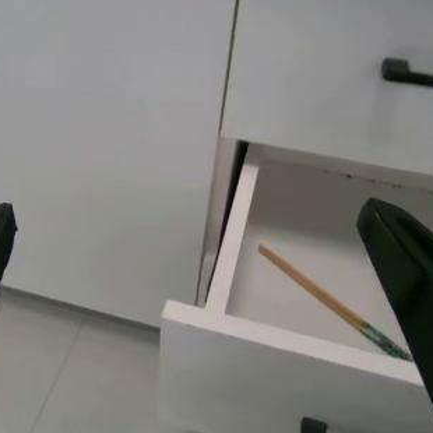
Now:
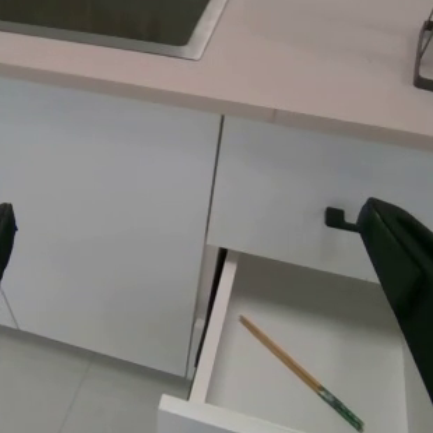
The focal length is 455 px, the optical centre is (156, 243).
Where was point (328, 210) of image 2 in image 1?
[387, 61]
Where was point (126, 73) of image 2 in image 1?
out of view
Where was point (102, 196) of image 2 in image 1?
[89, 71]
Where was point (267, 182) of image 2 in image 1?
[305, 22]
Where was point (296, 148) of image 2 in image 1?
out of view
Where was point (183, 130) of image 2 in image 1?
out of view
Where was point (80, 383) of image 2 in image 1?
[70, 348]
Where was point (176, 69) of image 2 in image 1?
out of view
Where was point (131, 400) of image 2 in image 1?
[129, 367]
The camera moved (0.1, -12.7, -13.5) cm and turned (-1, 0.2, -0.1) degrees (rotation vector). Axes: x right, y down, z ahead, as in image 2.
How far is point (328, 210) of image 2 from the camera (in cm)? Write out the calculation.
Same point in image 1: (387, 61)
Lens distortion: small
With the camera's turn undone = (387, 61) rotated by (1, -0.2, 0.1) degrees = (387, 52)
Shift in y = 52 - 210 = -158 px
Pixels from centre = 52 - 243 = -191 px
Depth = (focal length * move down - pixels from centre * move ahead) / shift = (455 * (-12.7) - (-191) * (-13.5)) / (-158) = (-5778.5 - 2578.5) / (-158) = -8357 / (-158) = 52.9 cm
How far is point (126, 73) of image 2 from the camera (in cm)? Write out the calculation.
Same point in image 1: out of view, so can't triangulate
Estimated depth: about 47.6 cm
